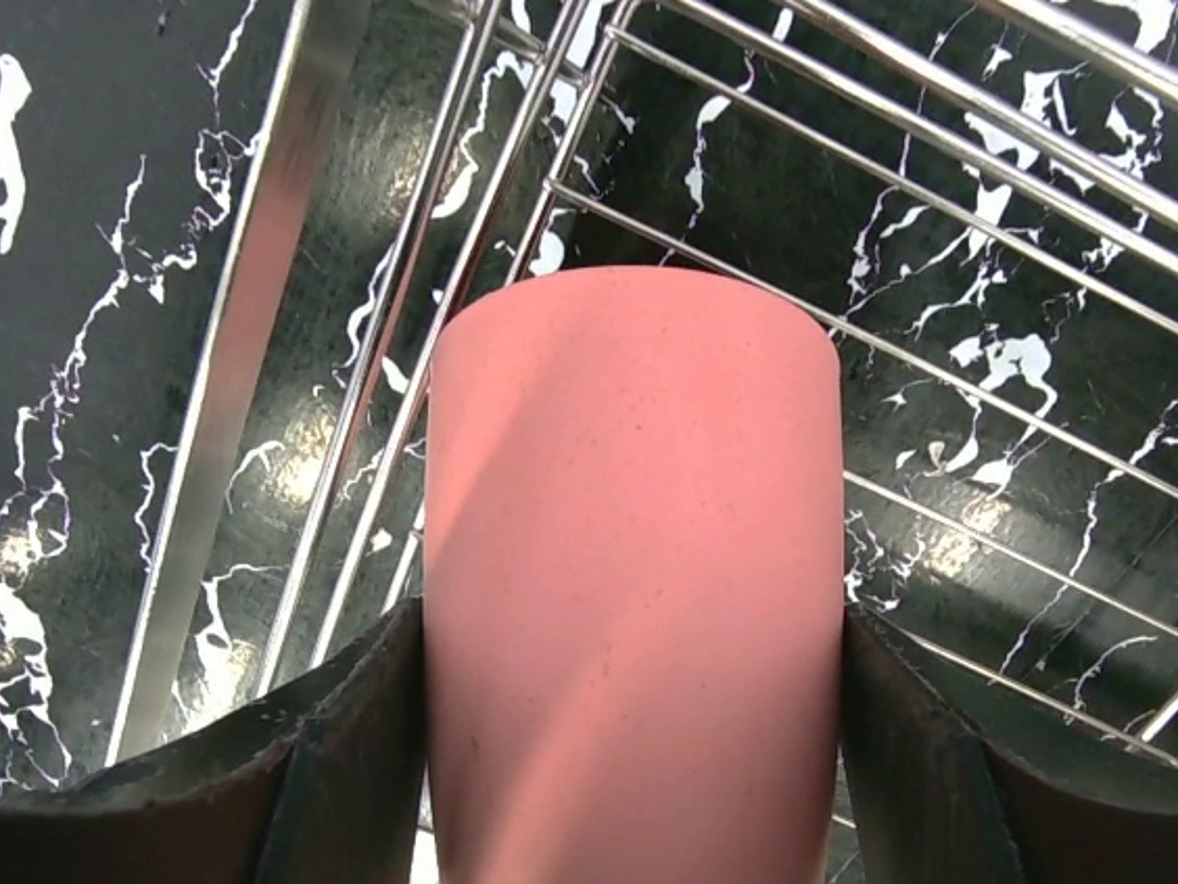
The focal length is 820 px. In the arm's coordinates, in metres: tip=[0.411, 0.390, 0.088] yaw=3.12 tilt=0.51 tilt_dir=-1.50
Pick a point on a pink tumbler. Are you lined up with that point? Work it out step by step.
Pink tumbler: pixel (635, 469)
Where the gripper would land: (641, 617)
Gap right in the picture: about 0.002 m
Gap up in the picture: about 0.038 m
Picture right, in the arm's axes = (cos(yaw), sin(yaw)) = (cos(3.12), sin(3.12)) = (-1.000, 0.022)
Picture up, in the arm's axes = (-sin(yaw), cos(yaw)) = (-0.022, -1.000)
Move = gap right * picture right + gap up * picture up = 0.002 * (-1.000, 0.022) + 0.038 * (-0.022, -1.000) = (-0.003, -0.038) m
Target = tip + move = (0.411, 0.390) + (-0.003, -0.038) = (0.408, 0.352) m
Length of the move = sqrt((-0.003)^2 + (-0.038)^2) = 0.038 m
Lined up (within 0.02 m)? 0.038 >= 0.02, so no
